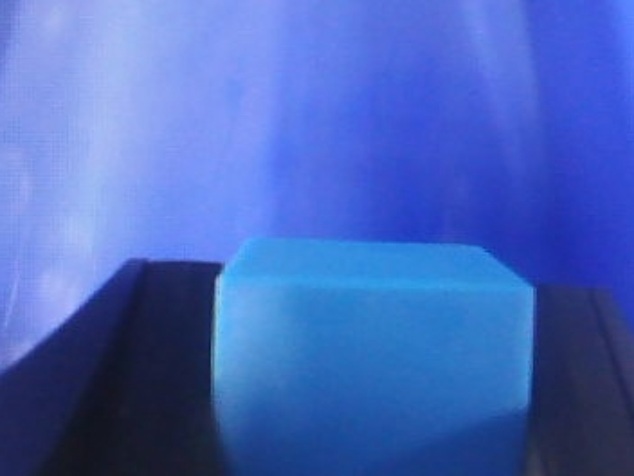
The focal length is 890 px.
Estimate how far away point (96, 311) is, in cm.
9.4
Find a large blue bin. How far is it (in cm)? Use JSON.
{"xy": [593, 17], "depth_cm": 42.4}
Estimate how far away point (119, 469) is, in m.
0.08
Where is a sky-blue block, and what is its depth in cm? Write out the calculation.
Pixel: (373, 368)
Edges: (218, 417), (525, 417)
Apparent size = 525 - 218 = 307 px
Physical size: about 3.0 cm
Distance = focal length * physical size / apparent size = 890 * 3.0 / 307 = 8.7 cm
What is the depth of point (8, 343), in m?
0.36
